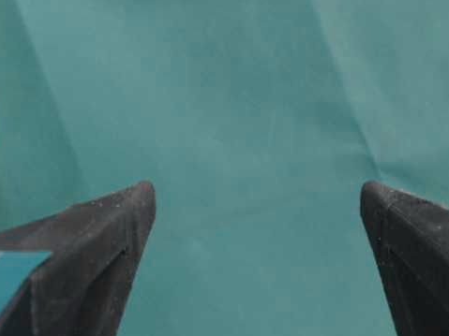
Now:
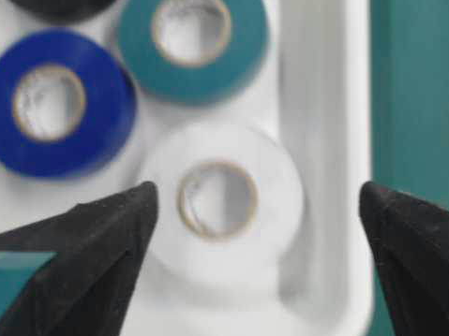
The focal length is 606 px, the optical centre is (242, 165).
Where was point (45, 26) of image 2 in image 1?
out of view
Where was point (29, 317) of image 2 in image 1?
on the gripper
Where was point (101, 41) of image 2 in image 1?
out of view
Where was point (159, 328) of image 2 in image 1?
out of view
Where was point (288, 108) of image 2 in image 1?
out of view
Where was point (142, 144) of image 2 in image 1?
out of view
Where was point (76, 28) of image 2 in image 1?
out of view
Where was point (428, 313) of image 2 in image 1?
on the gripper
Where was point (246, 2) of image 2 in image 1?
out of view
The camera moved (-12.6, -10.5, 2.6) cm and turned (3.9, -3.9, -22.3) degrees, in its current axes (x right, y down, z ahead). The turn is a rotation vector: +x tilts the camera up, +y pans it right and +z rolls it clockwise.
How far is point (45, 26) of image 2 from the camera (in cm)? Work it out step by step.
Same point in image 1: out of view, so can't triangulate
Estimated depth ≈ 31.4 cm
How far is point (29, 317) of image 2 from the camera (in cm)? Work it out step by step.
Same point in image 1: it moves with the camera, so can't triangulate
Estimated depth ≈ 9.5 cm
